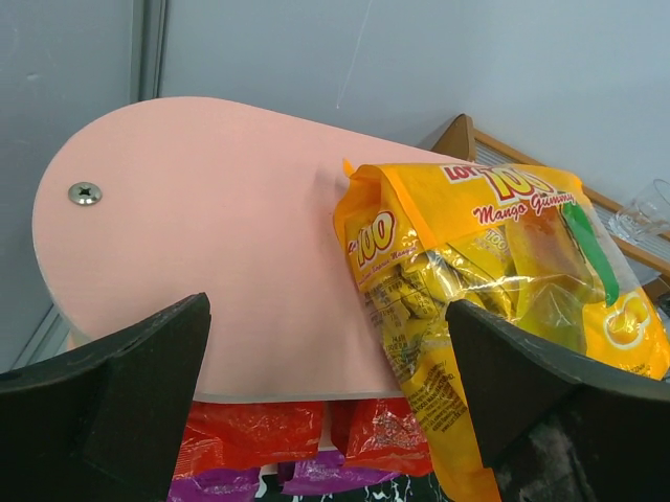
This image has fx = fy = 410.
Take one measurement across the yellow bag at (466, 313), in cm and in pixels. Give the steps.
Actual size ≈ 13.3 cm
Endpoints: (383, 348), (618, 250)
Apparent size = √((618 - 383)² + (348 - 250)²) = 255 px
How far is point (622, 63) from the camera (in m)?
0.450
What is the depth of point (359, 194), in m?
0.204
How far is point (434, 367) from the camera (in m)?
0.176
